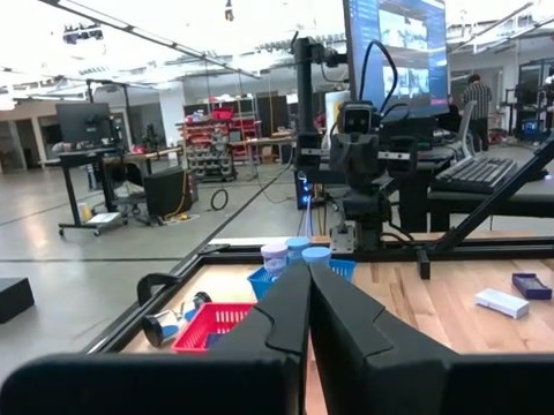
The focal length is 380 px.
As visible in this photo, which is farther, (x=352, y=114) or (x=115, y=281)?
(x=115, y=281)

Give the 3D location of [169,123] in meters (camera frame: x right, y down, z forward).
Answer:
(-1.263, -0.977, 4.354)

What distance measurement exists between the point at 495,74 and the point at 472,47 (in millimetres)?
351

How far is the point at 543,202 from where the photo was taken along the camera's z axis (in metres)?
0.778

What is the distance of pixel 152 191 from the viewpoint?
3.371 meters

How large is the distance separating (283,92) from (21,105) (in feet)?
10.216

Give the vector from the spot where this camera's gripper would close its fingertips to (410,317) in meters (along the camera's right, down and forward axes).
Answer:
(0.174, 0.131, 0.401)

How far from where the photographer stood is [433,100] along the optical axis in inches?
46.99

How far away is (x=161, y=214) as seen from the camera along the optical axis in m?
3.450

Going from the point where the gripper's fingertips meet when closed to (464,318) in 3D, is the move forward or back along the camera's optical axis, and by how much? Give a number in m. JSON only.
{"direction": "forward", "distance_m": 0.386}

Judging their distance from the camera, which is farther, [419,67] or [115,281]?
[115,281]

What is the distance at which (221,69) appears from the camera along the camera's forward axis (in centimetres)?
420.5

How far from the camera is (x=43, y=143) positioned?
4.502 meters

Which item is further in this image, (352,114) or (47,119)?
(47,119)

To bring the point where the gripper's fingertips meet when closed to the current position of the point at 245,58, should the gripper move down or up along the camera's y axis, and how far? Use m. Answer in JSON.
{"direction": "up", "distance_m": 1.674}

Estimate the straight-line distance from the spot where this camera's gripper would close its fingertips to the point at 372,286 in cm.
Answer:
53.2

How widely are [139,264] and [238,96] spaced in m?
2.456

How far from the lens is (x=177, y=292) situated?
64.6 centimetres

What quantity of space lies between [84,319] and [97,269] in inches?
26.43

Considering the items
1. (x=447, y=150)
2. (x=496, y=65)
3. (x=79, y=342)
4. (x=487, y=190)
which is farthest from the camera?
(x=496, y=65)

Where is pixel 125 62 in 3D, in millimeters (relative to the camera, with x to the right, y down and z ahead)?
(-1686, -1607, 4117)

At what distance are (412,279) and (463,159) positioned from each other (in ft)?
2.140

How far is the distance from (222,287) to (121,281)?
189.1 cm

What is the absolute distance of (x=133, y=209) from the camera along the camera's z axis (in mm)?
3616

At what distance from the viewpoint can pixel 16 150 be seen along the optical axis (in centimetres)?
448.9

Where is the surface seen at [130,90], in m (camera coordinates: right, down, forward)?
(-1.664, -1.333, 4.228)

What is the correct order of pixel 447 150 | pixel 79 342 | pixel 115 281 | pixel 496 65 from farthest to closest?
1. pixel 496 65
2. pixel 115 281
3. pixel 79 342
4. pixel 447 150
